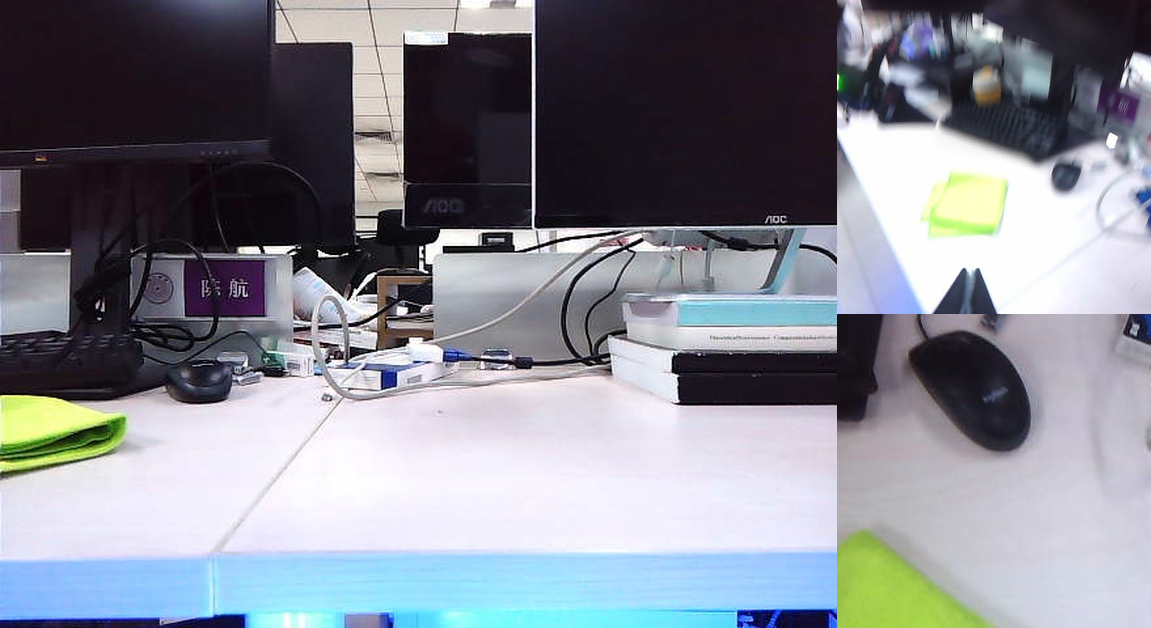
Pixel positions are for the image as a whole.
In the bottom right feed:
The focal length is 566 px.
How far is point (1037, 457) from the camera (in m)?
0.426
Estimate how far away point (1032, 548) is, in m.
0.395
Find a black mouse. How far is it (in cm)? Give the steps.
Position in the image: (971, 389)
Edge pixels: (936, 337), (1022, 442)
Apparent size = √((1022 - 936)² + (442 - 337)²) = 136 px
Actual size ≈ 10.3 cm
Distance = focal length · actual size / apparent size = 566 · 10.3 / 136 = 42.9 cm
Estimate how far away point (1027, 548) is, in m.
0.394
